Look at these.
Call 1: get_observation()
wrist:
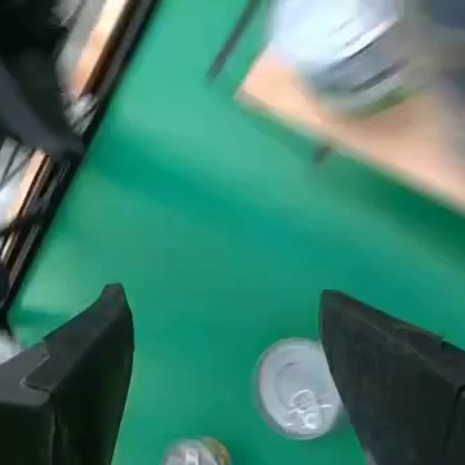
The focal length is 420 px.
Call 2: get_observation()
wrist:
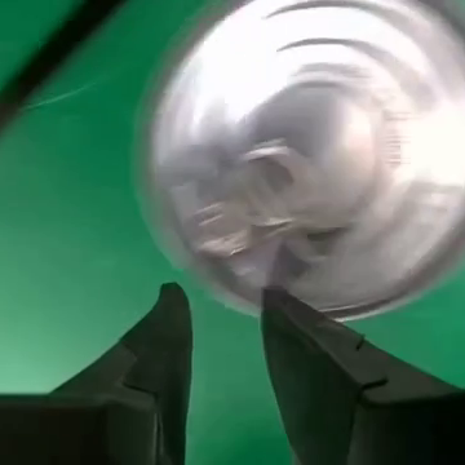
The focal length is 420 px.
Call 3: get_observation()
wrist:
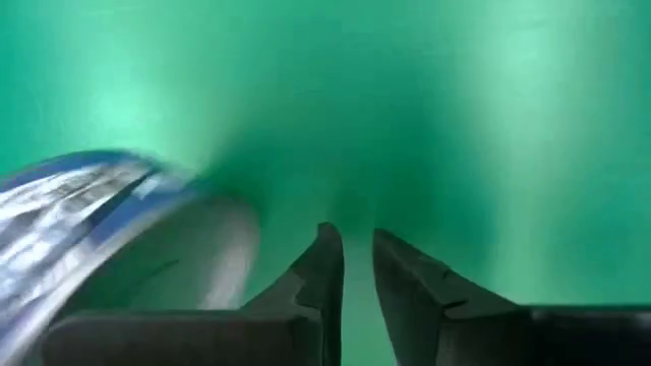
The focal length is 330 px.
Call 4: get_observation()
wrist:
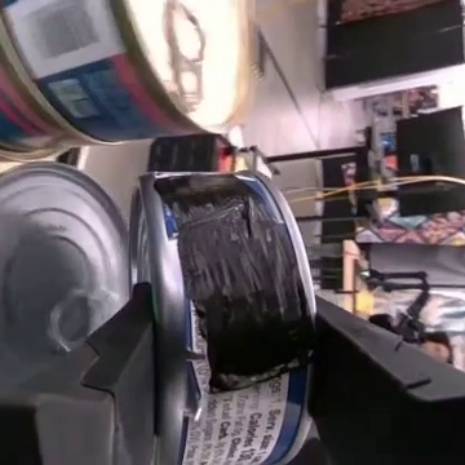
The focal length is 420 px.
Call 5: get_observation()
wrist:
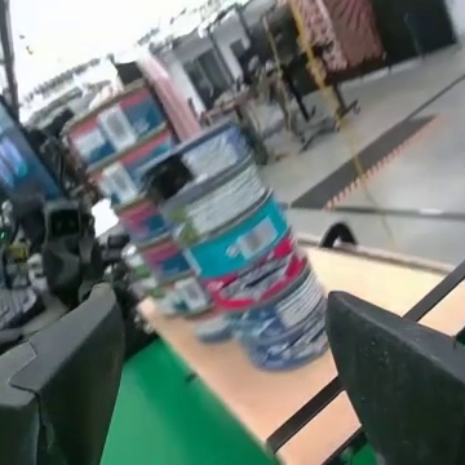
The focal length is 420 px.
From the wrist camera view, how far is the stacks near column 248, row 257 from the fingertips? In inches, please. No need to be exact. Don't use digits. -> eight inches
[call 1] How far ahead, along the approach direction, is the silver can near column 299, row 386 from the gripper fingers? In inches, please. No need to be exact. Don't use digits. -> eight inches
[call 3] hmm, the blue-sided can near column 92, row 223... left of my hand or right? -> left
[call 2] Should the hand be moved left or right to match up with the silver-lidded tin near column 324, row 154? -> right
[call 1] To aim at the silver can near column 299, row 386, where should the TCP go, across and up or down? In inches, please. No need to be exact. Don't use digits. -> right three inches and down eight inches
